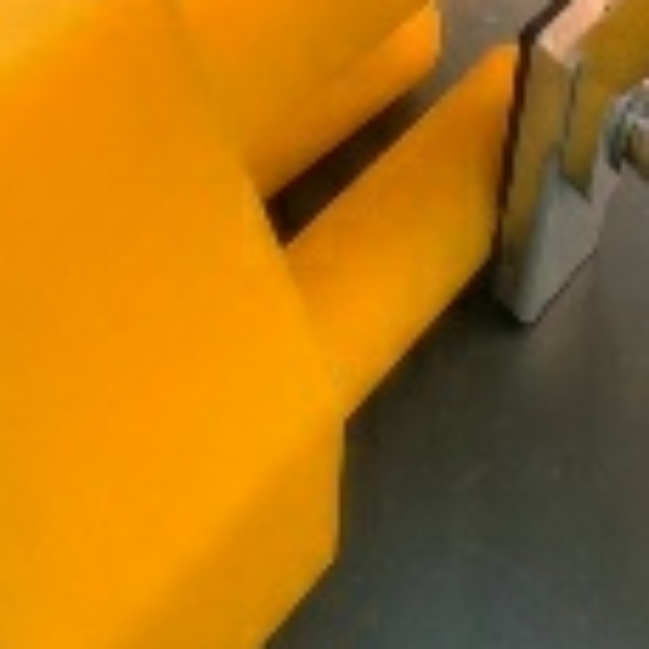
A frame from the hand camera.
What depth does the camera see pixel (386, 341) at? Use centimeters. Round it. 11 centimeters
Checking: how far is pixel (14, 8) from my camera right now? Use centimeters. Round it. 8 centimeters
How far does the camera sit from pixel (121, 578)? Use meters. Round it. 0.08 meters
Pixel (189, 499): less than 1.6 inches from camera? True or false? false
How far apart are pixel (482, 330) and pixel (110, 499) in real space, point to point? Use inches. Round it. 3 inches
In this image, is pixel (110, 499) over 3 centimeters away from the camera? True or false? true
